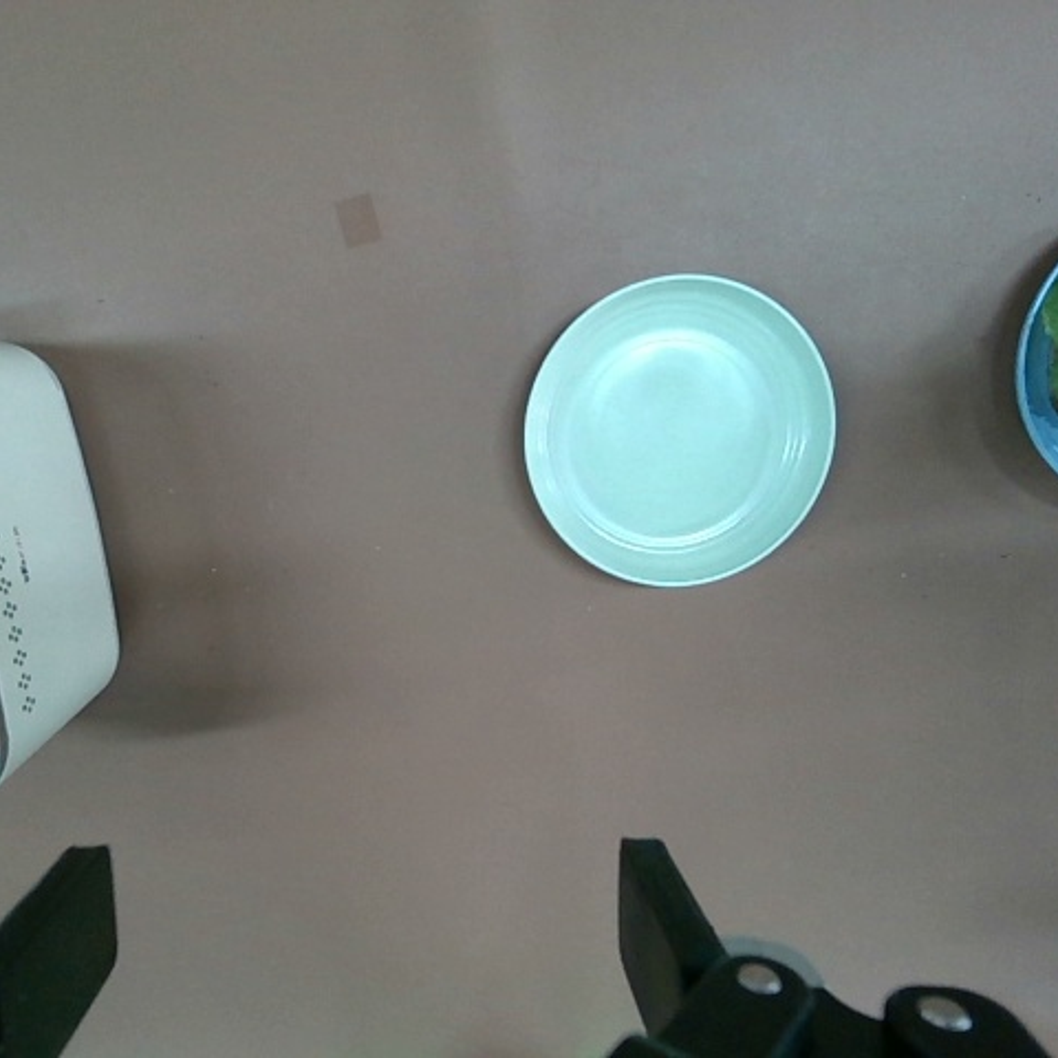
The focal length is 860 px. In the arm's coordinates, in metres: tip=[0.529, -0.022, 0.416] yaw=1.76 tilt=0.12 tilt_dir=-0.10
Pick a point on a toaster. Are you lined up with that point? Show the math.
Toaster: at (3, 554)
Where the gripper would land: (432, 503)
Error right in the picture ≈ -0.223 m
Error up in the picture ≈ 0.000 m
Picture right, in the arm's axes = (cos(yaw), sin(yaw)) = (cos(1.76), sin(1.76)) = (-0.188, 0.982)
Picture up, in the arm's axes = (-sin(yaw), cos(yaw)) = (-0.982, -0.188)
Move = error right · picture right + error up · picture up = -0.223 · (-0.188, 0.982) + 0.000 · (-0.982, -0.188) = (0.042, -0.219) m
Goal = tip + move = (0.529, -0.022) + (0.042, -0.219) = (0.571, -0.241) m
Length of the move = √(0.042² + (-0.219)²) = 0.223 m
Lined up (within 0.02 m)? 0.223 ≥ 0.02, so no
